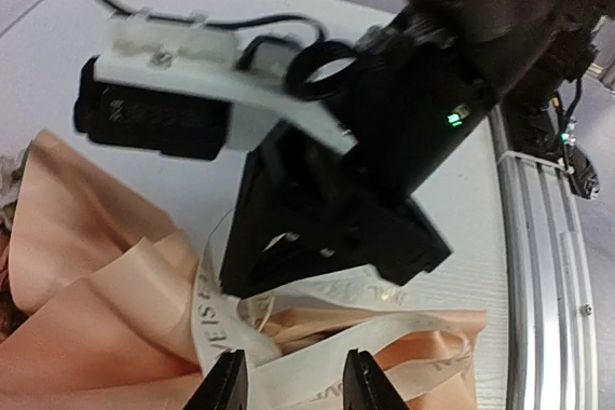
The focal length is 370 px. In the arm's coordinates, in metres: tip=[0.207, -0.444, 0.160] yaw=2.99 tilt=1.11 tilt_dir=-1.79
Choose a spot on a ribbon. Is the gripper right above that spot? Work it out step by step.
Ribbon: at (320, 381)
Going straight down, the gripper lands at: (281, 389)
Offset right in the picture ≈ 0.019 m
Offset up in the picture ≈ 0.004 m
Picture right, in the arm's axes = (cos(yaw), sin(yaw)) = (cos(2.99), sin(2.99)) = (-0.989, 0.151)
Picture up, in the arm's axes = (-sin(yaw), cos(yaw)) = (-0.151, -0.989)
Move = offset right × picture right + offset up × picture up = 0.019 × (-0.989, 0.151) + 0.004 × (-0.151, -0.989) = (-0.019, -0.001) m
Goal = tip + move = (0.207, -0.444) + (-0.019, -0.001) = (0.188, -0.445) m
Length of the move = √((-0.019)² + (-0.001)²) = 0.019 m
Lined up (within 0.02 m)? 0.019 < 0.02, so yes
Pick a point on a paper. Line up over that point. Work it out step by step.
Paper: at (84, 295)
Going straight down, the gripper lands at: (281, 389)
Offset right in the picture ≈ -0.098 m
Offset up in the picture ≈ 0.032 m
Picture right, in the arm's axes = (cos(yaw), sin(yaw)) = (cos(2.99), sin(2.99)) = (-0.989, 0.151)
Picture up, in the arm's axes = (-sin(yaw), cos(yaw)) = (-0.151, -0.989)
Move = offset right × picture right + offset up × picture up = -0.098 × (-0.989, 0.151) + 0.032 × (-0.151, -0.989) = (0.092, -0.046) m
Goal = tip + move = (0.207, -0.444) + (0.092, -0.046) = (0.299, -0.490) m
Length of the move = √(0.092² + (-0.046)²) = 0.103 m
Already lined up (within 0.02 m)? 0.103 ≥ 0.02, so no
